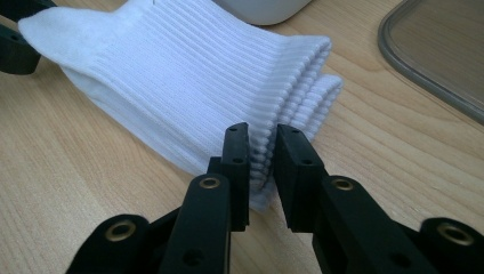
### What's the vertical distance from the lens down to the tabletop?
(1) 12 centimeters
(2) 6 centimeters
(1) 12 centimeters

